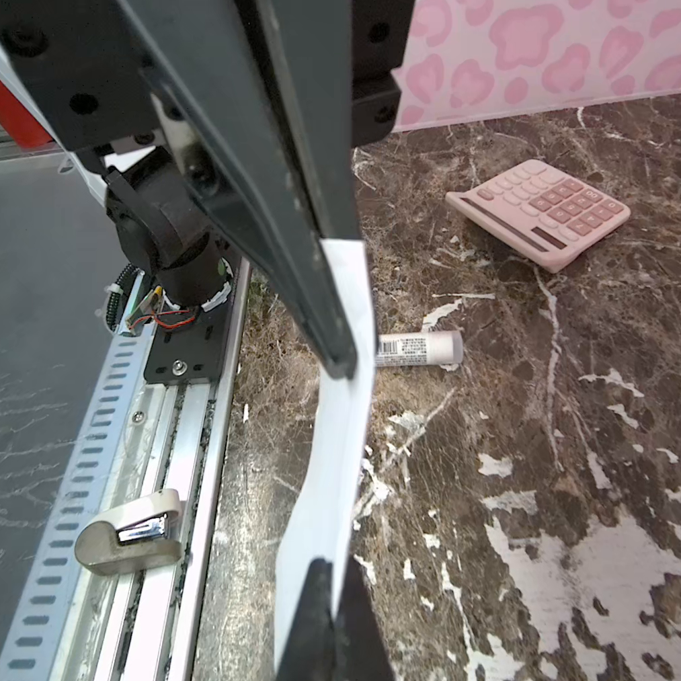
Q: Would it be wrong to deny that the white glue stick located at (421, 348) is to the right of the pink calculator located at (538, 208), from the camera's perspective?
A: no
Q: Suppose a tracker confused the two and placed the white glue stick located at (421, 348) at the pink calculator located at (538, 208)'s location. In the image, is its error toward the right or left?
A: right
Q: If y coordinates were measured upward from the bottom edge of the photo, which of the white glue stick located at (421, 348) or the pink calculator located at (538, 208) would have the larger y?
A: the pink calculator
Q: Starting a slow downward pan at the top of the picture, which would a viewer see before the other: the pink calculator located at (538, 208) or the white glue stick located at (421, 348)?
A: the pink calculator
